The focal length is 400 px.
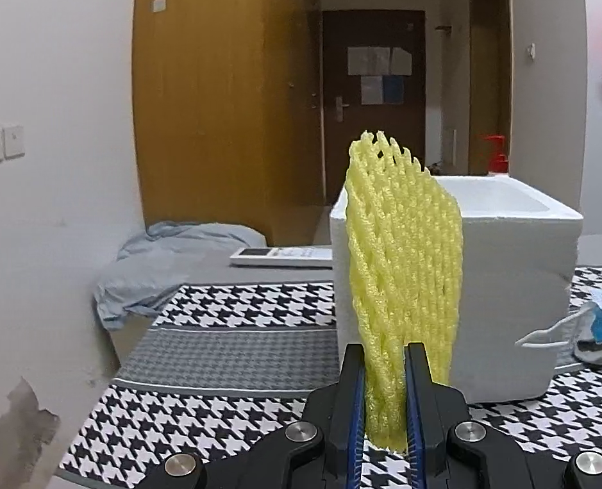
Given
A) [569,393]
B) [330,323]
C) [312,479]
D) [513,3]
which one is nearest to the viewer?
[312,479]

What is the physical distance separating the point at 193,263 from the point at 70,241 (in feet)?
1.472

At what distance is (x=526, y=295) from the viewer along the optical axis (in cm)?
24.4

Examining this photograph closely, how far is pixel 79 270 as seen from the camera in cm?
121.1

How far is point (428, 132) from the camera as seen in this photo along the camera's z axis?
3.814 m

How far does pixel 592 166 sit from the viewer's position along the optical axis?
1.246 meters

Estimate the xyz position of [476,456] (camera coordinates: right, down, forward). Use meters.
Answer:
(0.032, 0.041, 0.062)

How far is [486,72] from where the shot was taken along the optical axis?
2.523m

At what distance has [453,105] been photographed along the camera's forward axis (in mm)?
3204

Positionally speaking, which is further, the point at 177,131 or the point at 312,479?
the point at 177,131

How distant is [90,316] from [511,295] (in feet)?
4.531

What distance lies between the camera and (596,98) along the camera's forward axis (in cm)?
115.7

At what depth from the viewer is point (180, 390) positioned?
1.147ft

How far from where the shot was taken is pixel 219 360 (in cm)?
39.5

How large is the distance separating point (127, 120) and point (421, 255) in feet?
5.478

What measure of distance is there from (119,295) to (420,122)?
3.451 metres

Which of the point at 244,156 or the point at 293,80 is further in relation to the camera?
the point at 293,80

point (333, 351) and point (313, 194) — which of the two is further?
point (313, 194)

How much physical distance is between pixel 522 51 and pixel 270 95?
1.376m

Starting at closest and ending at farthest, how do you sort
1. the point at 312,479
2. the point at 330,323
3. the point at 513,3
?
the point at 312,479 < the point at 330,323 < the point at 513,3

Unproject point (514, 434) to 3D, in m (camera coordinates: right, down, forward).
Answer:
(0.157, 0.148, 0.244)

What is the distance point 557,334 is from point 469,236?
11.5 centimetres

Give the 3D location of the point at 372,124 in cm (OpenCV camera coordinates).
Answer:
(70.4, -123.3, 387.2)
